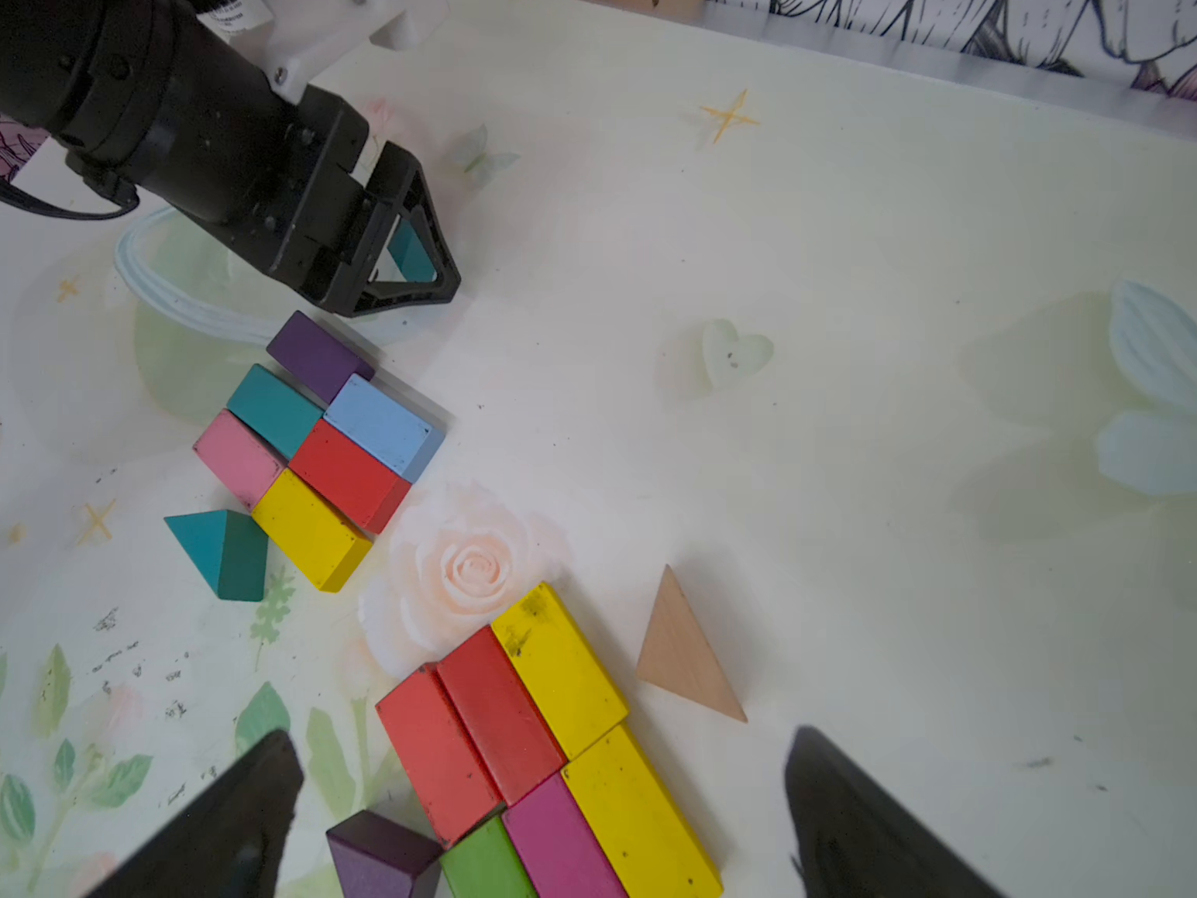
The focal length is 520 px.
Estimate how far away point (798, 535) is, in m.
0.22
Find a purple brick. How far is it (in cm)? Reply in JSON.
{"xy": [317, 354], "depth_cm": 28.6}
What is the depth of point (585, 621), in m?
0.23
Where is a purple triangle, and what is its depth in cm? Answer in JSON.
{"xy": [380, 854], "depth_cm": 19.9}
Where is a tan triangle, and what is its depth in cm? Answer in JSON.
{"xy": [684, 662], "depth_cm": 19.1}
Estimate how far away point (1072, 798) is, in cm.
17.8
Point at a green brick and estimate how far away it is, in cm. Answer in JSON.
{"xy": [485, 861], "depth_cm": 20.0}
